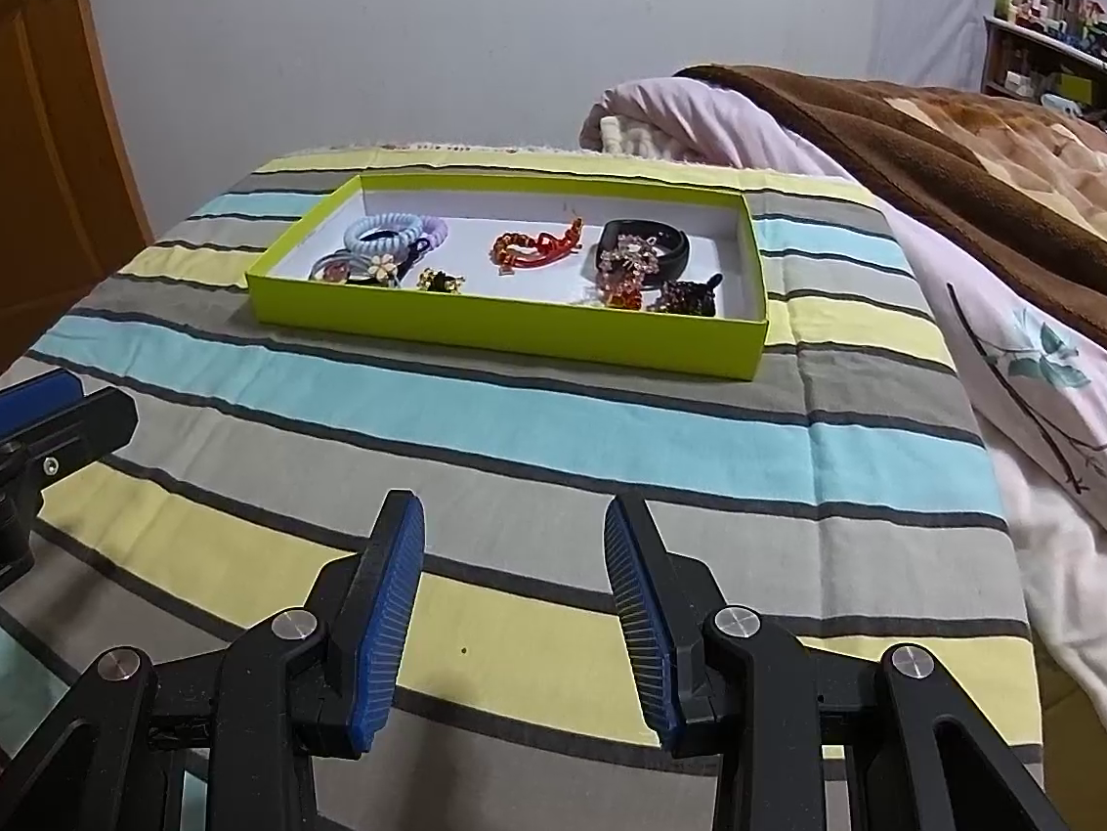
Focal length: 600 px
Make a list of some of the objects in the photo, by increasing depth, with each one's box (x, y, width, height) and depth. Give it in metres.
- green shallow box: [247, 172, 521, 208], 0.285 m
- red beaded bracelet: [490, 218, 92, 56], 0.376 m
- light blue coil hair tie: [343, 213, 80, 51], 0.383 m

